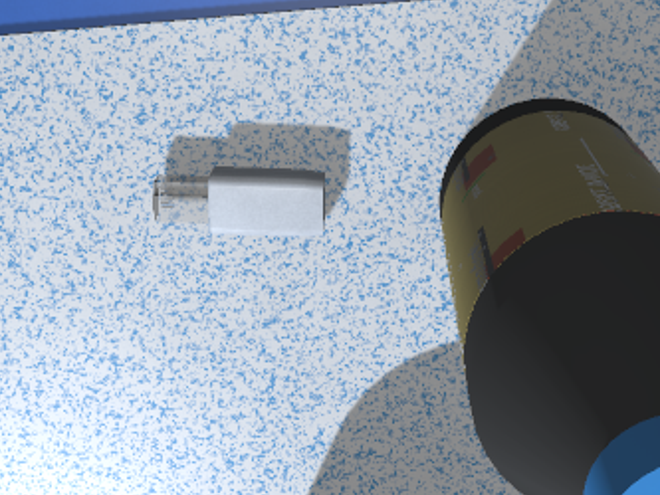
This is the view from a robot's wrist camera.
**Question:** The bottle at (609, 343) to the plug at (244, 200), how far?
(A) 0.141 meters
(B) 0.073 meters
**Answer:** A

**Question:** What's the distance to the plug at (244, 200) from the camera position?
(A) 0.085 meters
(B) 0.304 meters
(C) 0.161 meters
**Answer:** B

**Question:** distance from camera to the bottle at (609, 343)?
(A) 0.185 meters
(B) 0.069 meters
(C) 0.042 meters
(D) 0.113 meters
**Answer:** A

**Question:** What's the z-distance of pixel (46, 98) from the camera?
(A) 0.562 meters
(B) 0.171 meters
(C) 0.310 meters
**Answer:** C

**Question:** What depth would a depth sensor at the camera report for pixel (460, 197)?
(A) 0.169 meters
(B) 0.275 meters
**Answer:** B

